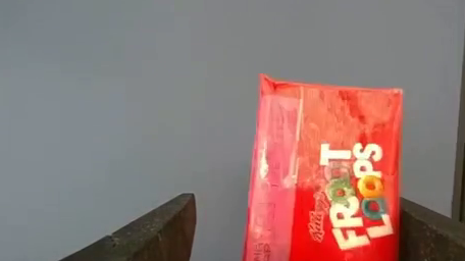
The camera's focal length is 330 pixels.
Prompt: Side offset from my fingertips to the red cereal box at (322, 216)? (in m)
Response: 0.008 m to the right

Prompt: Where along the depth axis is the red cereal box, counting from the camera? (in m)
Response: 0.094 m

